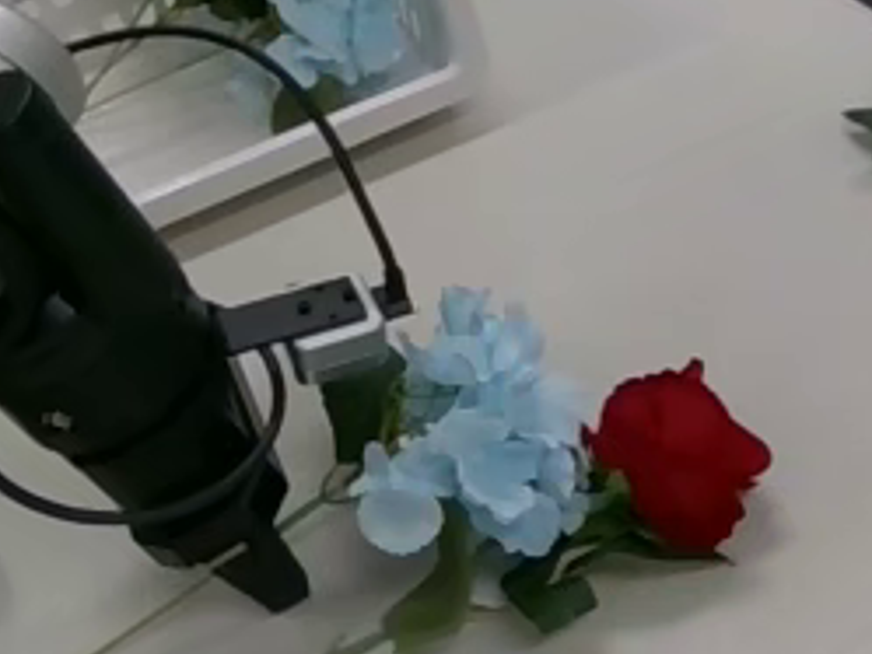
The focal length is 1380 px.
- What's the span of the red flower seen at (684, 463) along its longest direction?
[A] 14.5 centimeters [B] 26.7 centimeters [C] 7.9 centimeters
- [C] 7.9 centimeters
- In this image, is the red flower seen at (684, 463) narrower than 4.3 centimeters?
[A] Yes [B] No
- [B] No
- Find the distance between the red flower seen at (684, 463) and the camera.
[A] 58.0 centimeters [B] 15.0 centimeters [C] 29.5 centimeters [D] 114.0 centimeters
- [A] 58.0 centimeters
